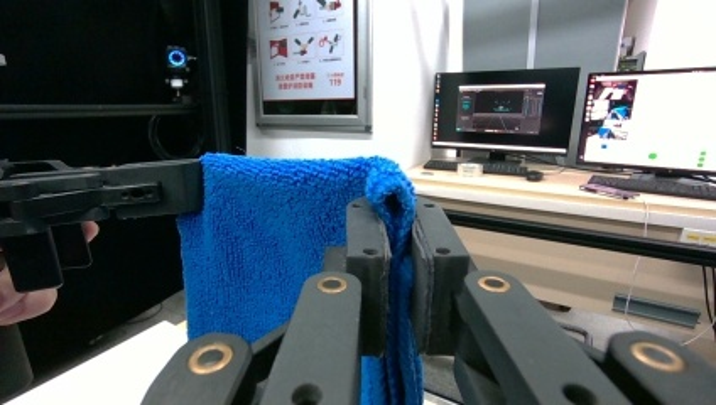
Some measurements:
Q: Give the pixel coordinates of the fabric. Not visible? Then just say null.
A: <271, 245>
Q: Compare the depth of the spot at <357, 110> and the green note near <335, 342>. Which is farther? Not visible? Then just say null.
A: null
